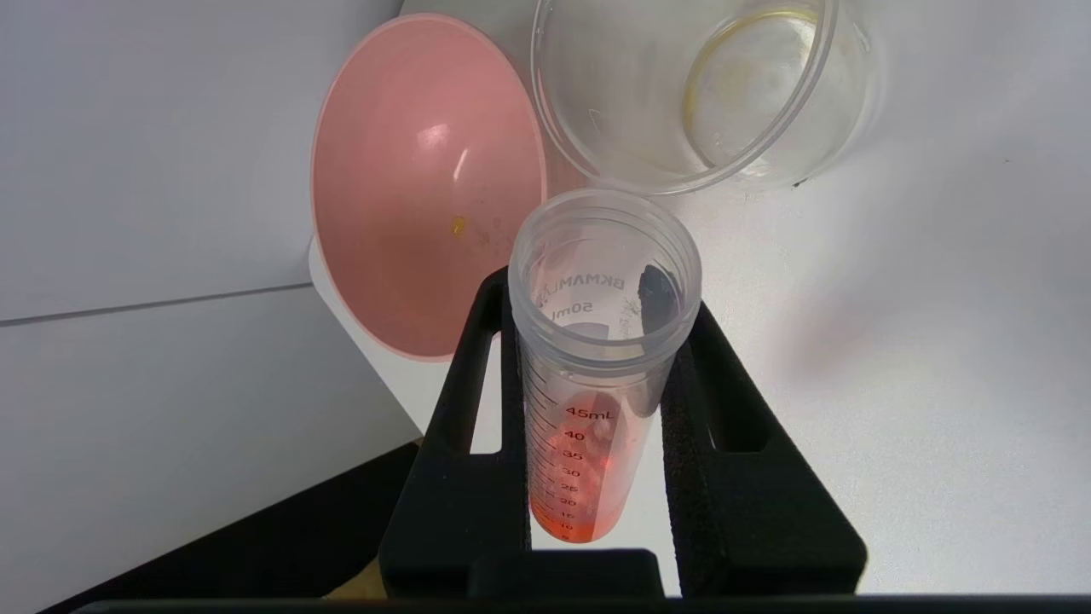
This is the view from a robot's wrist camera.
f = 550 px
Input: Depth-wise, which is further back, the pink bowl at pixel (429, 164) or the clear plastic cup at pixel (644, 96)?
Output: pink bowl
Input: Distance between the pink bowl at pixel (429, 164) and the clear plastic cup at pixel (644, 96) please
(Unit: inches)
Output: 5.3
